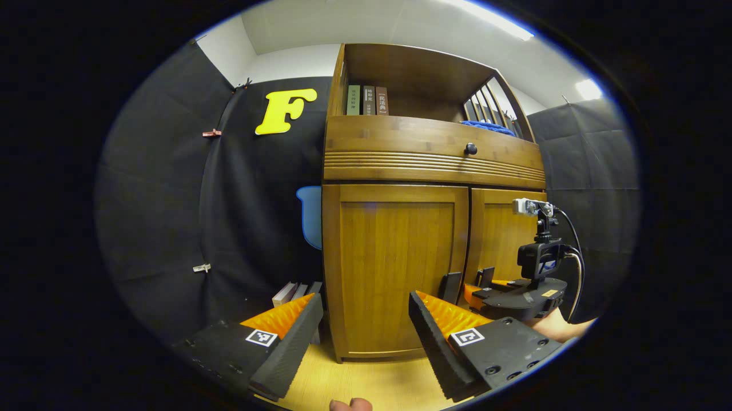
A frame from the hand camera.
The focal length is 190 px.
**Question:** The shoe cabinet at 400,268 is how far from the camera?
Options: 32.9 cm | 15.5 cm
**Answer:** 32.9 cm

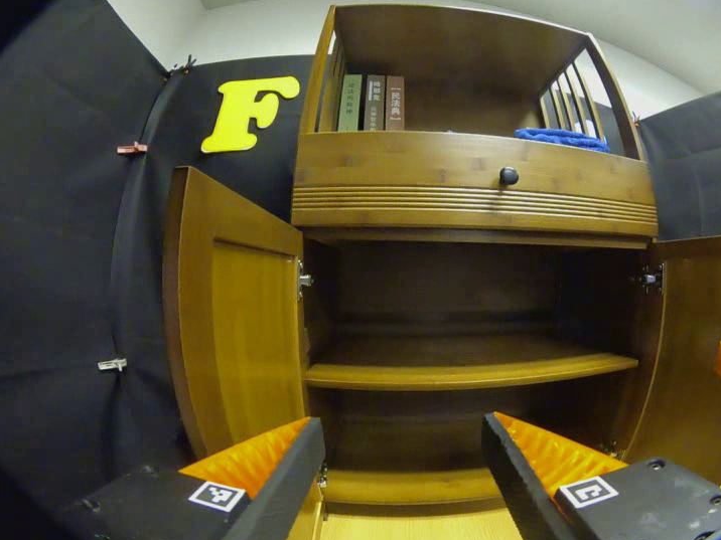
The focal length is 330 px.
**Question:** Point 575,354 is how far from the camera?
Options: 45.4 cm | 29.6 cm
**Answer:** 45.4 cm

